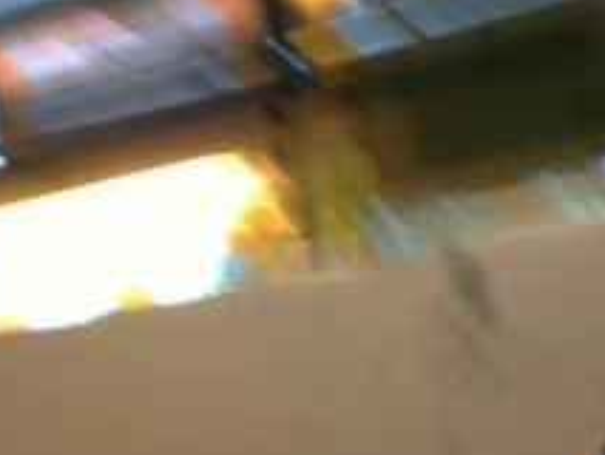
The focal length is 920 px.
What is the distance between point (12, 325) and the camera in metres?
1.06

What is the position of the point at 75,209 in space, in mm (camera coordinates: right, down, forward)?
(-817, -65, 3225)

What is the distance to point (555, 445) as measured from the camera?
2.914 feet

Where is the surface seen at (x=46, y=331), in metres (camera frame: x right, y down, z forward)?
(-0.295, 0.120, 1.042)

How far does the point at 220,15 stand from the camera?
10.473 feet

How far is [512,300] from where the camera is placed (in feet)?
3.02

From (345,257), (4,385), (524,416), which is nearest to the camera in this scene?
(524,416)

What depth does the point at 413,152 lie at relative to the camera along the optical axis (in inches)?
120.27

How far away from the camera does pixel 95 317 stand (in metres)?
1.03

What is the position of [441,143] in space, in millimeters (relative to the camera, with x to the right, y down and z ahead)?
(427, -274, 3046)

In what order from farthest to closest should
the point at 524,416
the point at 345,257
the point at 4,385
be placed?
1. the point at 4,385
2. the point at 345,257
3. the point at 524,416

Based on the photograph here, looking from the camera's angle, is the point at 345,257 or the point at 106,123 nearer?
the point at 345,257

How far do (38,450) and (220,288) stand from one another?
0.27 metres

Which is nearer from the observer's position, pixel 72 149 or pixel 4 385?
pixel 4 385

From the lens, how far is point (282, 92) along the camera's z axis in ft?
10.37

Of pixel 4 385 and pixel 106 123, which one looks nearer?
pixel 4 385

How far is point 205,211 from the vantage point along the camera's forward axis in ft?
10.26

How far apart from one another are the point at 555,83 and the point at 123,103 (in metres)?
1.43

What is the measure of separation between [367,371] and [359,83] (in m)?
2.26

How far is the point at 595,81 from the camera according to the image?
2.97 m

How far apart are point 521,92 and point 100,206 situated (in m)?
1.44

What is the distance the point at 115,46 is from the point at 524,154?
1.44 meters

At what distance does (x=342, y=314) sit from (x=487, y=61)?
224.3cm
